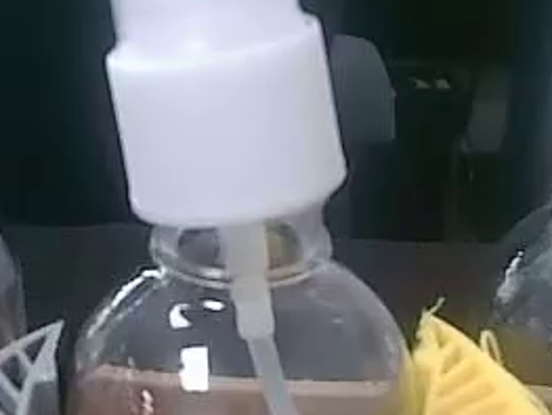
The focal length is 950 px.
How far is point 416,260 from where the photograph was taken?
1.298ft

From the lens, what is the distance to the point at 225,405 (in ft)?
0.356

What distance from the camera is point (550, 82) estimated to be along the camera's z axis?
1.567 m

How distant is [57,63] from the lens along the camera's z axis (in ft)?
1.866

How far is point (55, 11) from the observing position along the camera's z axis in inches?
21.82

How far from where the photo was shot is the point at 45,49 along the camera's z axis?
0.564 metres
